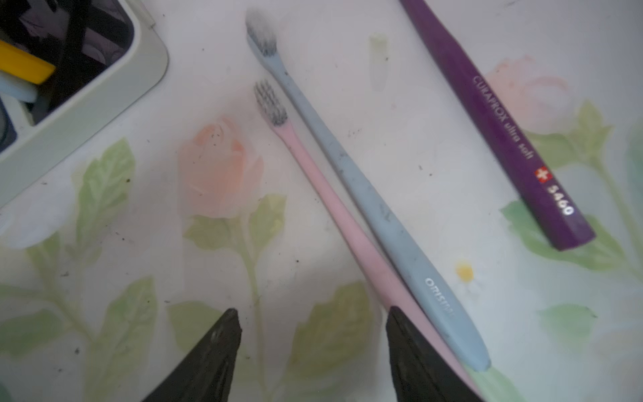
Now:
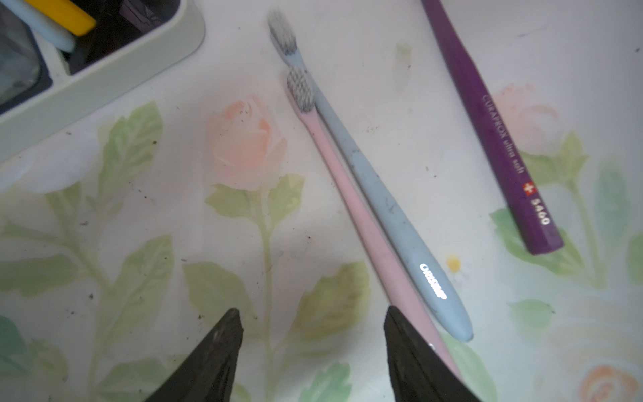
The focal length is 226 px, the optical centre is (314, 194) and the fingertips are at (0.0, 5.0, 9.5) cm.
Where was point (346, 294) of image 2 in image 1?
[345, 320]
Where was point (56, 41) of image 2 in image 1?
[18, 94]
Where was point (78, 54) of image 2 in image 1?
[41, 102]
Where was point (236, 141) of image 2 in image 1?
[210, 167]
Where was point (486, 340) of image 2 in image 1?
[514, 359]
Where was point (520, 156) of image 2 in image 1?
[527, 139]
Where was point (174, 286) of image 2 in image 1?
[160, 331]
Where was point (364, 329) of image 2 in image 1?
[369, 360]
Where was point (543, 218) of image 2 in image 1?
[564, 207]
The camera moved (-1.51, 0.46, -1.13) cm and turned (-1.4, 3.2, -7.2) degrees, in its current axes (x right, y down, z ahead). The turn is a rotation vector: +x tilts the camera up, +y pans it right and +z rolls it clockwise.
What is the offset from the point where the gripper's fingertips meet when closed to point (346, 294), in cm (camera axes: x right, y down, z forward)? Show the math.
In image 1: (345, 320)
Lens distortion: small
Without the rotation = (345, 320) rotated by (1.4, -3.2, 7.2) degrees = (317, 314)
Parallax in x = 317 − 346 = -29 px
Pixels from centre = 317 − 314 = 3 px
Depth = (focal length × move right − pixels from centre × move ahead) / parallax = (226 × (-1.51) − 3 × (-1.13)) / (-29) = (-341.26 − (-3.39)) / (-29) = -337.87 / (-29) = 11.7 cm
Right of the camera ≈ 1.6 cm
Down from the camera ≈ 4.8 cm
From the fingertips = (right, down, depth) − fingertips = (1.6, 4.8, 11.7) − (0.0, 5.0, 9.5) = (1.6, -0.2, 2.2) cm
Is that point where the fingertips would close? no
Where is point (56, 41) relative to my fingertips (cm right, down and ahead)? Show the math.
In image 1: (18, 94)
Lens distortion: small
Without the rotation = (18, 94) rotated by (1.4, -3.2, 7.2) degrees = (-6, 38)
Parallax in x = -6 − 56 = -62 px
Pixels from centre = -6 − 314 = -320 px
Depth = (focal length × move right − pixels from centre × move ahead) / parallax = (226 × (-1.51) − (-320) × (-1.13)) / (-62) = (-341.26 − 361.6) / (-62) = -702.86 / (-62) = 11.3 cm
Right of the camera ≈ -13.0 cm
Down from the camera ≈ -7.2 cm
From the fingertips = (right, down, depth) − fingertips = (-13.0, -7.2, 11.3) − (0.0, 5.0, 9.5) = (-13.0, -12.2, 1.8) cm
Is that point where the fingertips would close? no
